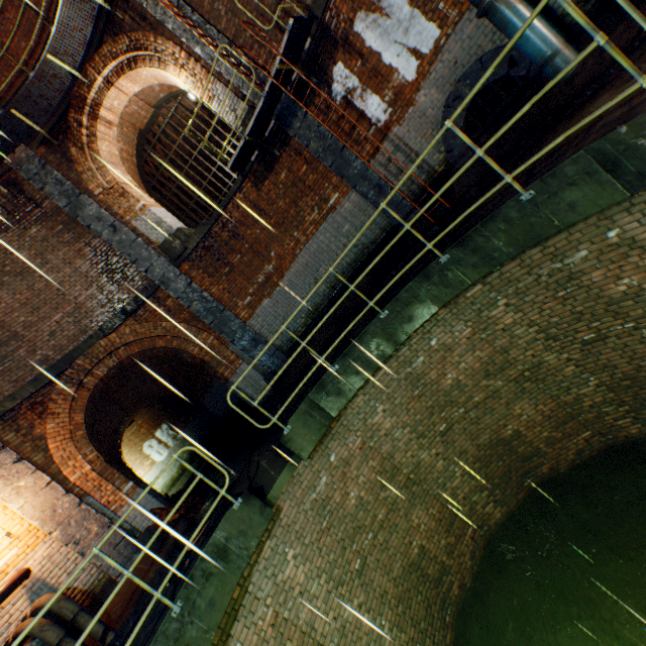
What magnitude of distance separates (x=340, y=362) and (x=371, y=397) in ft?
3.48

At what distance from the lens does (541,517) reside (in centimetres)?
695

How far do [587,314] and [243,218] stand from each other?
26.8 feet

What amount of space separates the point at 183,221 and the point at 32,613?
11.6m

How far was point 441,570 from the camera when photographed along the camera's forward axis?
6.52 m

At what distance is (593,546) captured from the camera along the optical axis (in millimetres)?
7035

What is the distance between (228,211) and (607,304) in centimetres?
871

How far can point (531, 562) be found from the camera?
7020 mm

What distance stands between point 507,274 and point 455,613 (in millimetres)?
6671

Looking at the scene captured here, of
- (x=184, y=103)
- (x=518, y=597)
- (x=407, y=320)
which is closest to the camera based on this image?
(x=407, y=320)

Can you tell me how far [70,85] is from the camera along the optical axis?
8750mm

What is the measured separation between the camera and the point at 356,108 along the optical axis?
294 inches

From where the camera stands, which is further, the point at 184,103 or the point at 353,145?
the point at 184,103

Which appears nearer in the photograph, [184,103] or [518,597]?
[518,597]

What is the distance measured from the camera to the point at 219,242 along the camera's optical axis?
9.40m

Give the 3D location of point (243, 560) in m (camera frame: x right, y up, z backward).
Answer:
(-1.21, -3.63, -4.94)

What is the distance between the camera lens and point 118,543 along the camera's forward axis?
22.0 feet

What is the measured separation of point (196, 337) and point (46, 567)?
5427 mm

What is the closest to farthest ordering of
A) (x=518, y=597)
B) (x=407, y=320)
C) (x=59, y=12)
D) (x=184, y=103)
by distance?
1. (x=407, y=320)
2. (x=518, y=597)
3. (x=59, y=12)
4. (x=184, y=103)

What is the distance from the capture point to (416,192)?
796cm

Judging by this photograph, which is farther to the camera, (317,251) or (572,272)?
(317,251)

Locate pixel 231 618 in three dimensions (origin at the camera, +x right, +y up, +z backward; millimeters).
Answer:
(-1327, -4288, -4691)

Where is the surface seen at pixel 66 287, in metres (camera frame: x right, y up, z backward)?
(-6.87, 0.96, -8.63)
